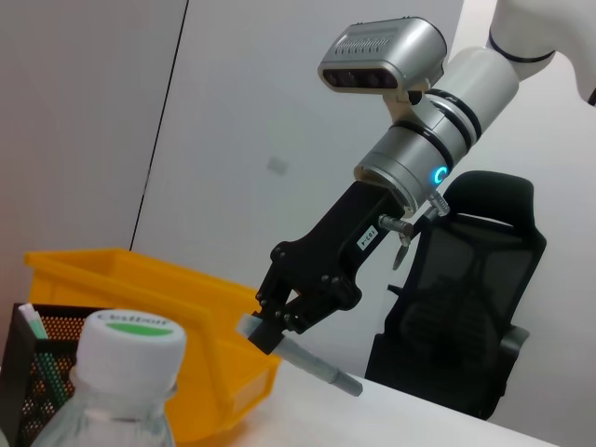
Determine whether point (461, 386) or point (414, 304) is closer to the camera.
point (461, 386)
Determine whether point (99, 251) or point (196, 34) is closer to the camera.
point (99, 251)
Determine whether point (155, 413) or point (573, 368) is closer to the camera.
point (155, 413)
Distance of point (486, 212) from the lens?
roughly 231 cm
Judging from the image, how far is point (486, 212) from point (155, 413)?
roughly 229 cm
